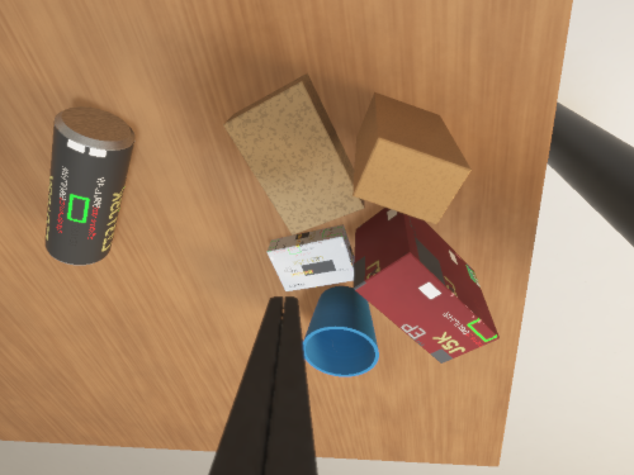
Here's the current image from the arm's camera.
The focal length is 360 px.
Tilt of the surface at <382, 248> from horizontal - 90 degrees
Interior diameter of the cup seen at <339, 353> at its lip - 6cm
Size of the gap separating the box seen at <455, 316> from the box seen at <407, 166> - 3cm
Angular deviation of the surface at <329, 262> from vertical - 90 degrees
